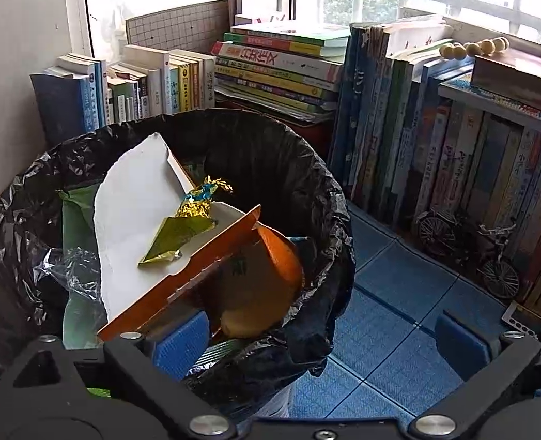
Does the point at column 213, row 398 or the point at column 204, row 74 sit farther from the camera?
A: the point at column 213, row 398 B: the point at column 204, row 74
B
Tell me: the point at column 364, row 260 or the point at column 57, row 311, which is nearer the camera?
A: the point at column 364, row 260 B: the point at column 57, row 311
B
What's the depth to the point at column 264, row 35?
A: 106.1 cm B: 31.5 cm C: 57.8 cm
C
